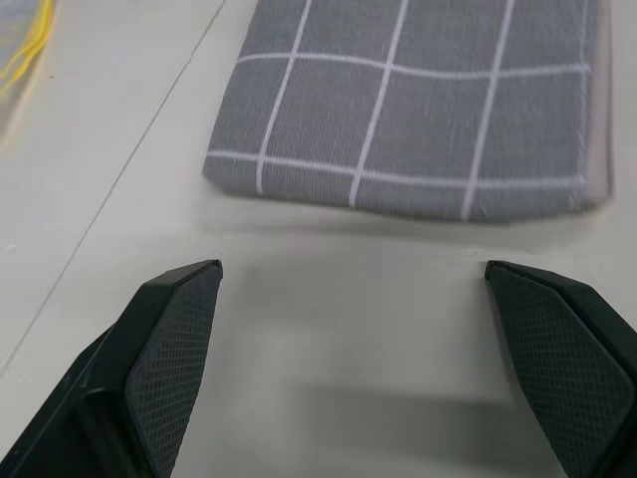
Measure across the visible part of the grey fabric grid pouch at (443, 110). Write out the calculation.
Real size ≈ 11.5 cm
Edge pixels: (220, 110), (608, 110)
Apparent size = 608 - 220 = 388 px
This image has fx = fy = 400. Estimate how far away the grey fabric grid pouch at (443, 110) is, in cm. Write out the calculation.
Depth = focal length · real size / apparent size = 400 · 11.5 / 388 = 11.9 cm
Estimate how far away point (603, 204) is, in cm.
9.8
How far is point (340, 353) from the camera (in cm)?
10.8
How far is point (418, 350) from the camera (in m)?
0.104
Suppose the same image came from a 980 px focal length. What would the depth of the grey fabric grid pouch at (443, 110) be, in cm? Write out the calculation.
Depth = focal length · real size / apparent size = 980 · 11.5 / 388 = 29.0 cm
